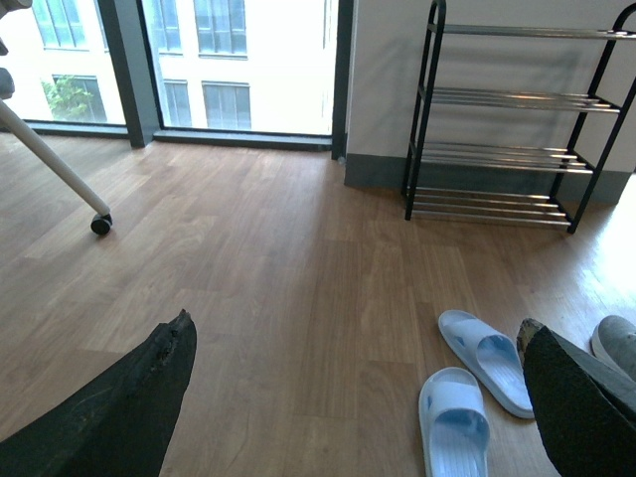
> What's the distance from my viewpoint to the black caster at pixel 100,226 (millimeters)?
The black caster at pixel 100,226 sits 1124 mm from the camera.
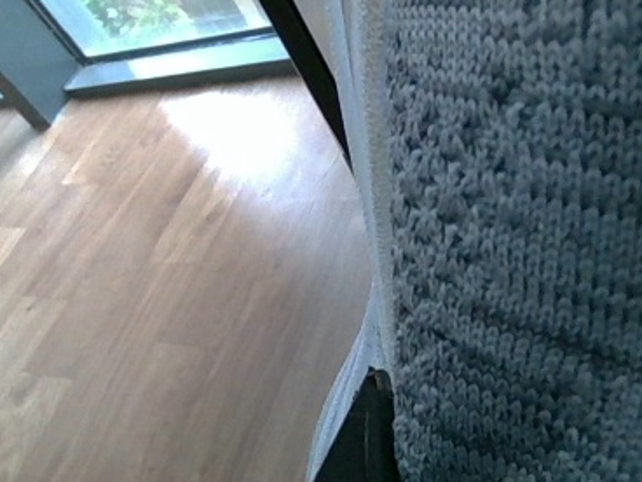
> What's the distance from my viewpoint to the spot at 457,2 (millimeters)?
The spot at 457,2 sits 67 mm from the camera.
